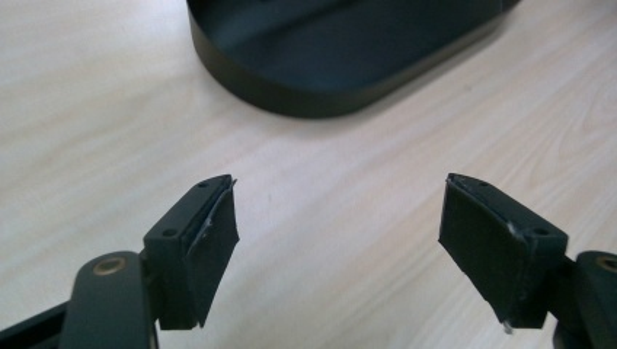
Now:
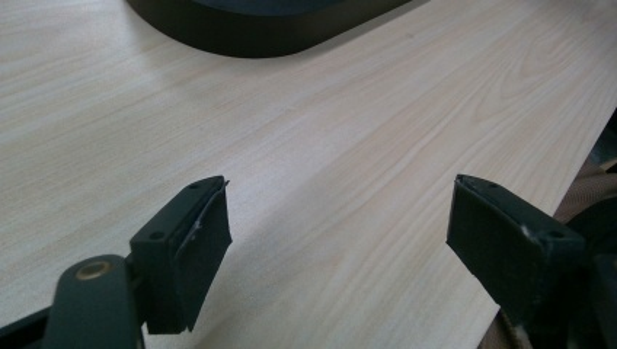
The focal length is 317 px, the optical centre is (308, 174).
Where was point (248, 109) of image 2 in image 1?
[310, 175]
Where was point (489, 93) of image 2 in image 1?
[547, 153]
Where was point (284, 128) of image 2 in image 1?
[343, 195]
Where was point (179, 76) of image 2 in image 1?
[249, 140]
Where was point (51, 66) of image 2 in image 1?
[142, 133]
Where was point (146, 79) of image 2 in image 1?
[220, 144]
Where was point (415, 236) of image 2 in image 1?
[463, 310]
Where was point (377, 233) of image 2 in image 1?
[427, 306]
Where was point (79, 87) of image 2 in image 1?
[164, 154]
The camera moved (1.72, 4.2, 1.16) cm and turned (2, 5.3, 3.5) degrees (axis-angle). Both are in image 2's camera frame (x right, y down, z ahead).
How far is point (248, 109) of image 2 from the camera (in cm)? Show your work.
Match in image 1: (310, 175)
Lens distortion: small
Without the rotation = (310, 175) rotated by (-2, -5.3, -3.5) degrees = (281, 187)
Parallax in y = 187 - 109 = 78 px
Pixels from centre = 187 - 174 = 13 px
Depth = (focal length * move down - pixels from centre * move ahead) / parallax = (317 * 4.2 - 13 * 1.16) / 78 = (1331.4 - 15.08) / 78 = 1316.32 / 78 = 16.9 cm
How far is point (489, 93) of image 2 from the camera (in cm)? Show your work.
Match in image 1: (547, 153)
Lens distortion: small
Without the rotation = (547, 153) rotated by (-2, -5.3, -3.5) degrees = (502, 152)
Parallax in y = 152 - 93 = 59 px
Pixels from centre = 152 - 174 = -22 px
Depth = (focal length * move down - pixels from centre * move ahead) / parallax = (317 * 4.2 - (-22) * 1.16) / 59 = (1331.4 - (-25.52)) / 59 = 1356.92 / 59 = 23.0 cm
